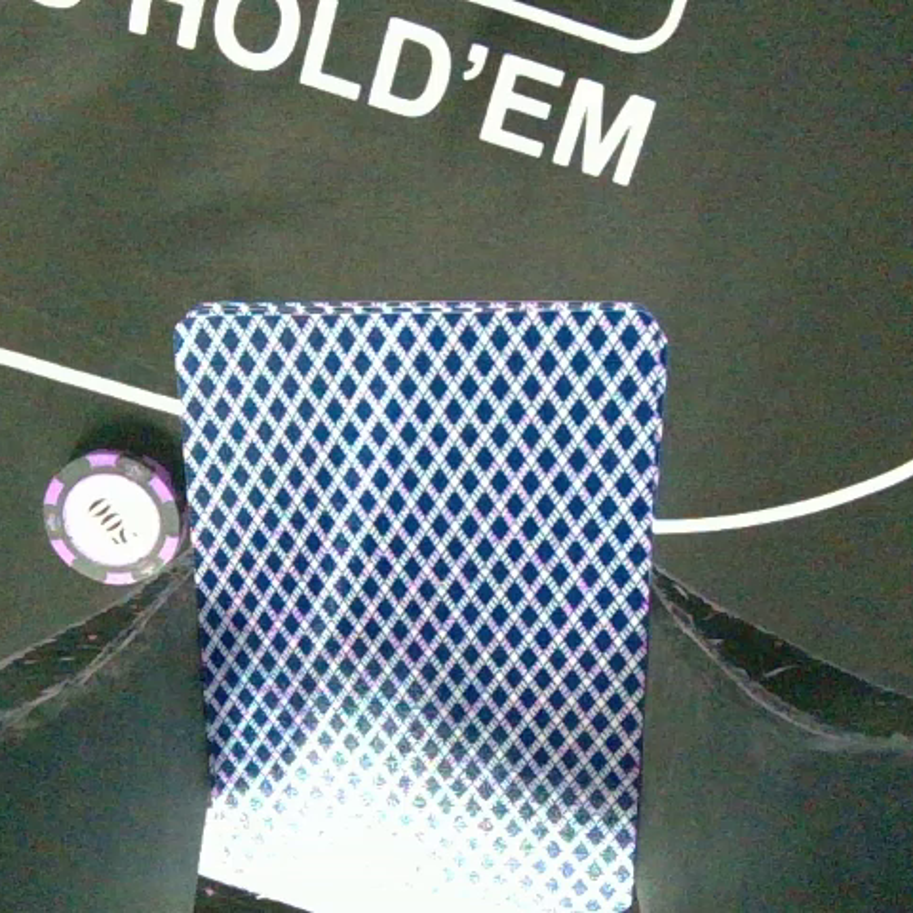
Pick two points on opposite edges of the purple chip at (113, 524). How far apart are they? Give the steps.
Physical size ≈ 4.0 cm
Endpoints: (113, 451), (113, 584)
Size in pixels = 584 - 451 = 133 px
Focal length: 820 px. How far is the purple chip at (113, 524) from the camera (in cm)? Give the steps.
Distance = focal length × physical size / size in pixels = 820 × 4.0 / 133 = 24.7 cm
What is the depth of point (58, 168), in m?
0.22
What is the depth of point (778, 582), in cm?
24.7
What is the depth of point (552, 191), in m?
0.22
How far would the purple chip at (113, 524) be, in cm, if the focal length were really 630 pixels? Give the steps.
Distance = focal length × physical size / size in pixels = 630 × 4.0 / 133 = 18.9 cm
